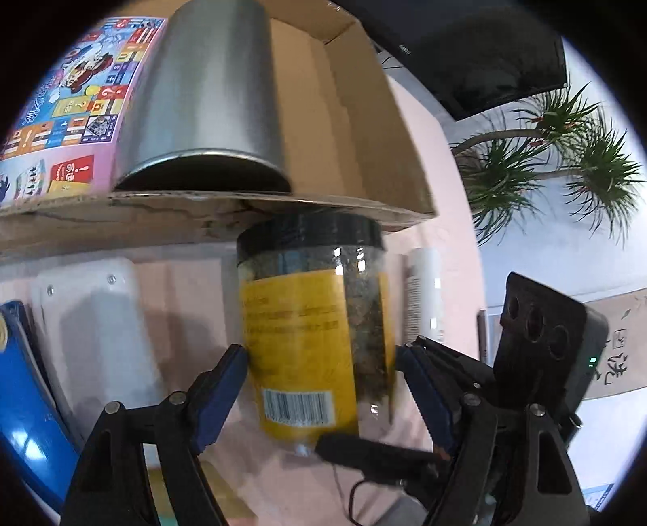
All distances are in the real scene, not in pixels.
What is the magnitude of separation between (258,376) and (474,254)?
0.66m

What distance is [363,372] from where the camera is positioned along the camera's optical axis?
0.10m

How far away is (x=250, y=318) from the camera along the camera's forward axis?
10.9 centimetres

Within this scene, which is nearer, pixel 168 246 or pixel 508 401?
pixel 508 401

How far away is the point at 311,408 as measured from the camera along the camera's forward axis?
0.09 meters

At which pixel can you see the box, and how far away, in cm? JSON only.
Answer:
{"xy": [364, 134], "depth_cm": 26.3}

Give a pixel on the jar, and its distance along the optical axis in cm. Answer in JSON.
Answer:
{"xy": [311, 324], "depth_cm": 9.8}

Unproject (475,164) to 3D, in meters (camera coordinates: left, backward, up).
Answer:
(-0.772, -1.011, 0.571)

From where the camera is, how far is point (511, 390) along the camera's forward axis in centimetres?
8.3

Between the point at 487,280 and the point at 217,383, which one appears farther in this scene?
the point at 487,280

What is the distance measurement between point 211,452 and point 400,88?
2.376 feet

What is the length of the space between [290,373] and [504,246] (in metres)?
1.71

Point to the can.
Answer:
(206, 89)

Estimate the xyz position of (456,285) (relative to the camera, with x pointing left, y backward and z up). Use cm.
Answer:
(-25.8, -44.0, -2.0)

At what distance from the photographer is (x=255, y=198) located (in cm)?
9.1

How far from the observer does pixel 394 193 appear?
24.2 centimetres

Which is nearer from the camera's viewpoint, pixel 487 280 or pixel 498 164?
pixel 498 164

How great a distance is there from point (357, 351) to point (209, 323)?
9.5 centimetres

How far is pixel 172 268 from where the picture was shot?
0.424 ft

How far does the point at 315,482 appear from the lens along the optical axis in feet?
0.56
